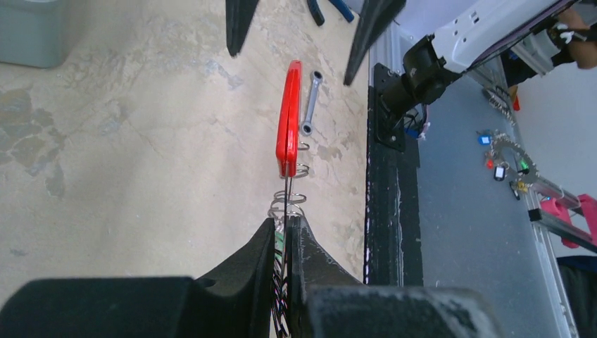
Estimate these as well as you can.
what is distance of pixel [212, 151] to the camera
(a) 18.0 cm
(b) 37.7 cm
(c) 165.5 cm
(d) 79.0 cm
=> b
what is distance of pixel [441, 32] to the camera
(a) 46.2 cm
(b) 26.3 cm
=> a
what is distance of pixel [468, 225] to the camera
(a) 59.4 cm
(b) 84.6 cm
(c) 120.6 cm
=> a
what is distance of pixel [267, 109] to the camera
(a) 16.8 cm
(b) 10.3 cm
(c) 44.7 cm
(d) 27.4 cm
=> c
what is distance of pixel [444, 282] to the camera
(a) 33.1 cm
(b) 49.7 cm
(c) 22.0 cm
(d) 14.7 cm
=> b
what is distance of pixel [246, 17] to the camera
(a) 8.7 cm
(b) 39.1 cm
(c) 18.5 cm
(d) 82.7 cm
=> c
